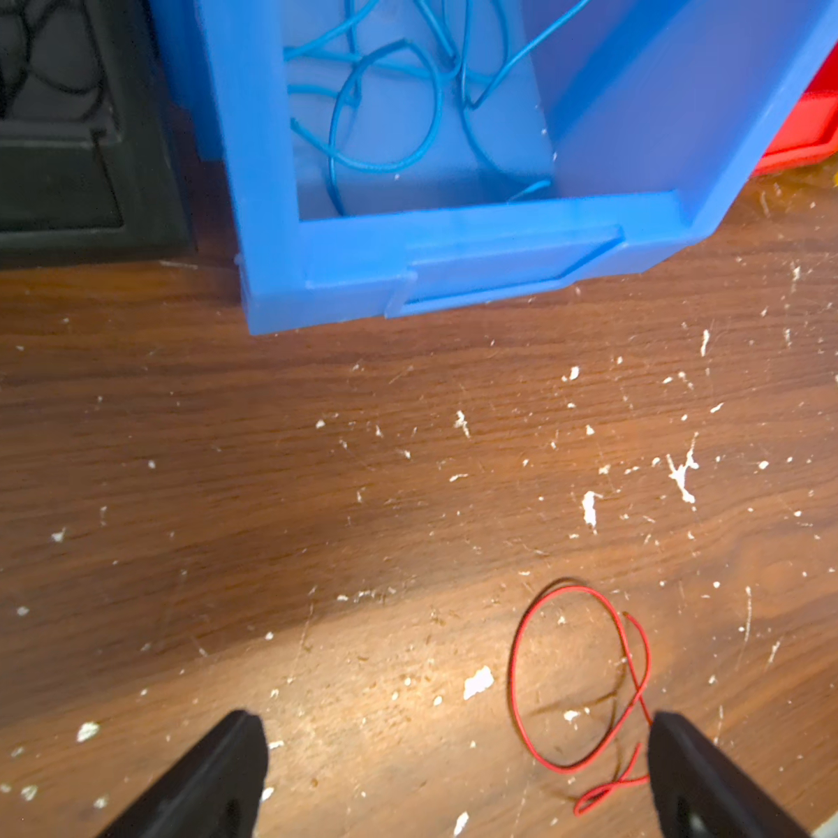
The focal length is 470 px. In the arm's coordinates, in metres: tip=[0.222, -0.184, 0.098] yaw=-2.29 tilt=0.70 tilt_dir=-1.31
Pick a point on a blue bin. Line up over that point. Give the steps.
Blue bin: pixel (642, 112)
Spot straight below the gripper: (357, 629)
Error right in the picture ≈ 0.081 m
Error up in the picture ≈ 0.165 m
Picture right, in the arm's axes = (cos(yaw), sin(yaw)) = (cos(-2.29), sin(-2.29)) = (-0.659, -0.752)
Picture up, in the arm's axes = (-sin(yaw), cos(yaw)) = (0.752, -0.659)
Move = error right * picture right + error up * picture up = 0.081 * (-0.659, -0.752) + 0.165 * (0.752, -0.659) = (0.071, -0.170) m
New position = tip + move = (0.222, -0.184) + (0.071, -0.170) = (0.293, -0.354) m
Length of the move = sqrt(0.071^2 + (-0.170)^2) = 0.184 m
Lined up before moving (within 0.02 m)? 0.184 >= 0.02, so no
